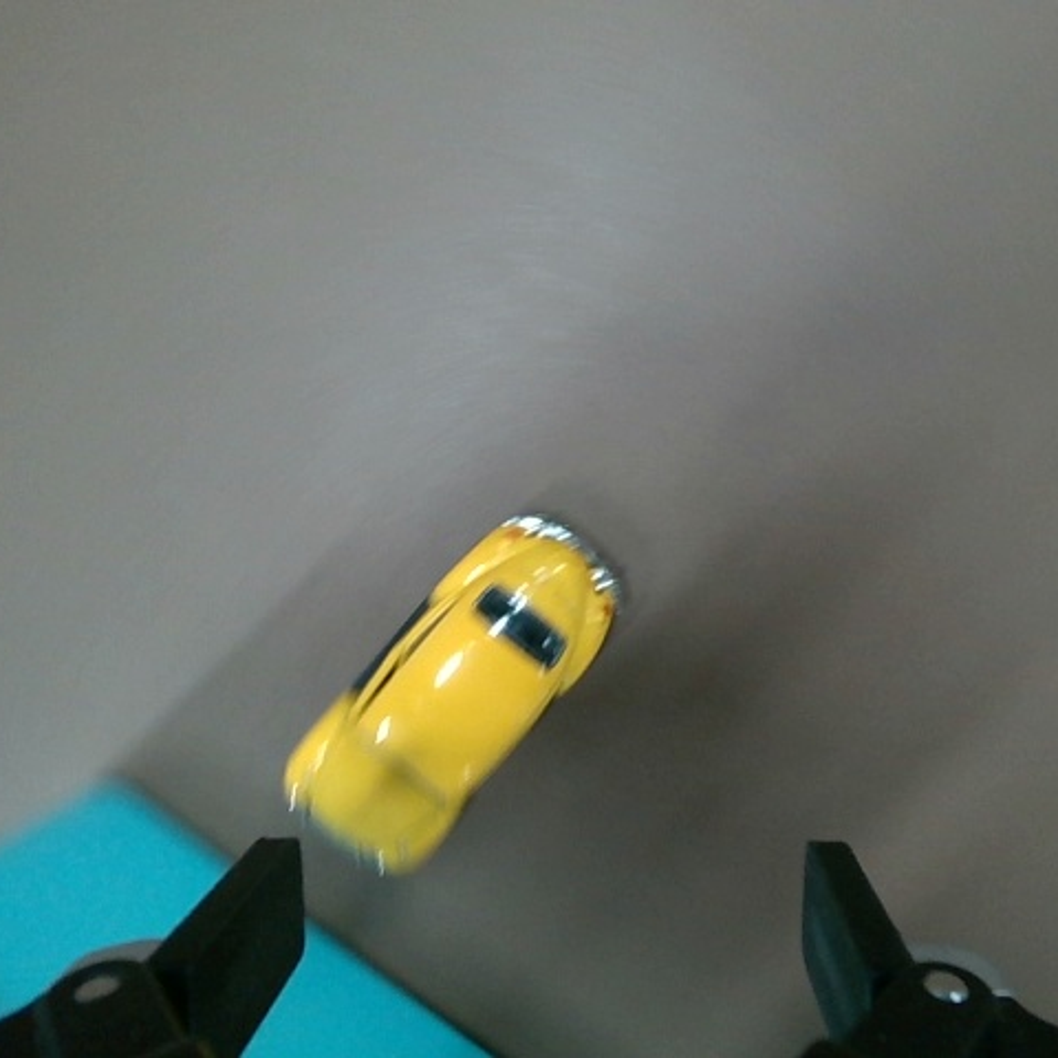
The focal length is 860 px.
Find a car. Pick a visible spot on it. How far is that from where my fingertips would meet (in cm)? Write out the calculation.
Where the fingertips would meet: at (557, 861), depth ~ 16.4 cm
Car: at (512, 627), depth ~ 20.3 cm
Ahead = object depth - fingertip depth = 20.3 - 16.4 = 3.9 cm
Right of the fingertips ~ -1.3 cm
Down from the fingertips ~ -4.1 cm
Total distance = sqrt(ahead**2 + right**2 + down**2) = sqrt(3.9**2 + (-1.3)**2 + (-4.1)**2) = 5.8 cm
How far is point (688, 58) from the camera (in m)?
0.22
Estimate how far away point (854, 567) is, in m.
0.24
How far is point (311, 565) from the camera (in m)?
0.23
